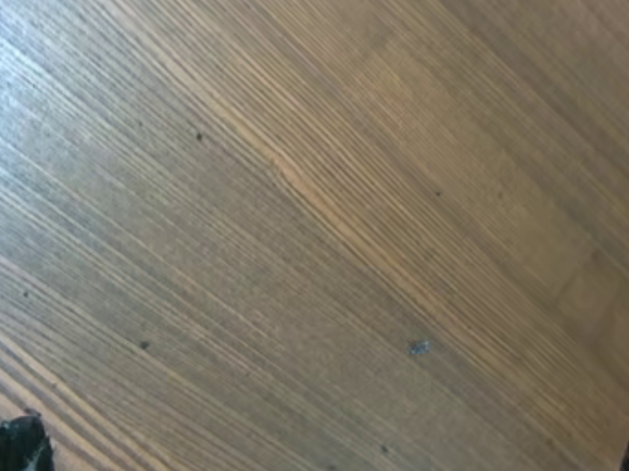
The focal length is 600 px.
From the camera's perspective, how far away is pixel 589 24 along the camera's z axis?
341mm

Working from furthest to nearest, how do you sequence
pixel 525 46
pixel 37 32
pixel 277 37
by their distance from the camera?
pixel 525 46, pixel 277 37, pixel 37 32

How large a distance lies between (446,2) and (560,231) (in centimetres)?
13.8

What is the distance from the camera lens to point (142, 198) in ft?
0.849

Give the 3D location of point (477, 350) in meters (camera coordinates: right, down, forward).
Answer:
(0.084, 0.059, 0.300)

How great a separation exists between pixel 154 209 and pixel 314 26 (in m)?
0.117

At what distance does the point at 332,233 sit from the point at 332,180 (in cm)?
2.5

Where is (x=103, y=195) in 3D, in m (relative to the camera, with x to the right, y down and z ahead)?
(-0.088, -0.017, 0.254)

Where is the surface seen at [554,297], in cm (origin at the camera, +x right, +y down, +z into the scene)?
(13.1, 3.4, 31.7)

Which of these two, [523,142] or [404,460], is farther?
[523,142]

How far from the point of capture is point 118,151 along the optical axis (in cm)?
25.8

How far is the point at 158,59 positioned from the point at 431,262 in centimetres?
16.0

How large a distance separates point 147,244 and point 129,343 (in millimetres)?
42

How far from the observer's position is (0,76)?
0.808 feet

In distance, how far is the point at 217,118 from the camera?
0.271m

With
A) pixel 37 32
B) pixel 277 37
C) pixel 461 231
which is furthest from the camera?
pixel 461 231

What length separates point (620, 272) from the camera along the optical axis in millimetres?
332

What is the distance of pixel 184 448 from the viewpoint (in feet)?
0.838

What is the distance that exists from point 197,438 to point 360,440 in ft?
0.248

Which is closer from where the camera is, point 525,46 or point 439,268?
point 439,268

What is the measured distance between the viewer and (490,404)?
30.0 cm

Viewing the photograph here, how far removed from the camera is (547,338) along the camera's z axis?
314mm

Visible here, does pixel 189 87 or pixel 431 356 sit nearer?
pixel 189 87
